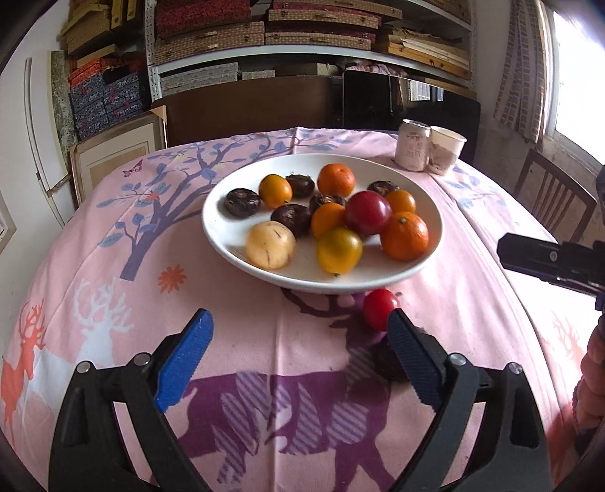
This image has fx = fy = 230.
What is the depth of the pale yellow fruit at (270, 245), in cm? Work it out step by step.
Real span ≈ 4.0 cm
Edges: (245, 238), (293, 252)
Span in pixels = √((293 - 245)² + (252 - 238)²) = 50 px
Distance = focal length × real span / span in pixels = 230 × 4.0 / 50 = 18.4 cm
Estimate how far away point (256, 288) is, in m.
0.191
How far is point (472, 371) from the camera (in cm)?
5.6
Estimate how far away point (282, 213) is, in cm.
22.3
